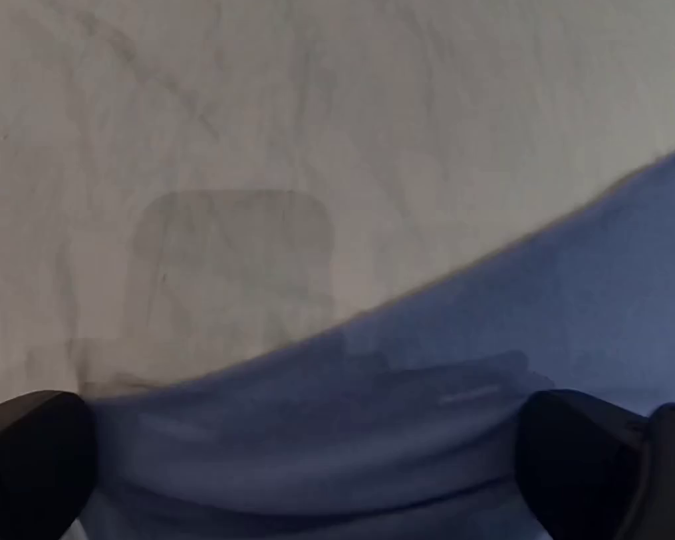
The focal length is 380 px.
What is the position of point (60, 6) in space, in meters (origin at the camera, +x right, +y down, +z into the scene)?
(-0.102, -0.094, 0.089)

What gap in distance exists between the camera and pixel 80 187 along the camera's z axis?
81 mm

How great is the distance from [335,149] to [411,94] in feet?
0.100

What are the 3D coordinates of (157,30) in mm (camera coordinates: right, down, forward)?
(-56, -73, 92)

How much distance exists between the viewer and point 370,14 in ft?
0.344

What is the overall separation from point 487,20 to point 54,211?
0.157m

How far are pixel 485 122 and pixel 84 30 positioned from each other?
13.5 cm

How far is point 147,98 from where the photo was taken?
0.088m

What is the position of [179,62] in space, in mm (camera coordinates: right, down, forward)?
(-46, -59, 91)

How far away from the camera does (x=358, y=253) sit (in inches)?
3.56

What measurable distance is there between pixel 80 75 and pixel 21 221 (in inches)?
1.89

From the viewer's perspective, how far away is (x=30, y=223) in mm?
78

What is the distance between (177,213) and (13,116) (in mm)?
69

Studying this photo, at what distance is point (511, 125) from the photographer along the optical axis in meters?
0.104

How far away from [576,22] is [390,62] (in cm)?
11.0

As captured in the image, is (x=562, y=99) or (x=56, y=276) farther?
(x=562, y=99)

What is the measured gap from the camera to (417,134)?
9.8 centimetres

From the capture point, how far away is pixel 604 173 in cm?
10.7

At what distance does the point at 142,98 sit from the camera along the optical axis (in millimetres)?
88

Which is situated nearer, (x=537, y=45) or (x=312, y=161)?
(x=312, y=161)

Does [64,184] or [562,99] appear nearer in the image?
[64,184]
